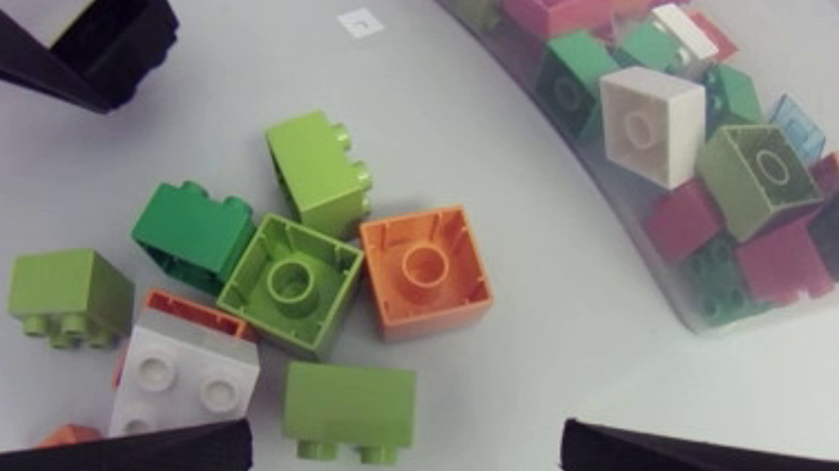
**Question:** Checking: how far is the white brick located at (186, 382) from the orange brick located at (431, 268)? (in cm) Return JSON.
**Answer:** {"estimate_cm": 7.6}

**Question:** Exceeds 0.83cm in width: the light green brick located at (349, 409)? Return JSON.
**Answer:** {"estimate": true}

**Question:** Please estimate the real-world length of the light green brick located at (349, 409), taking its longest visible dimension. (in cm) Return JSON.
**Answer:** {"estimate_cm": 3.2}

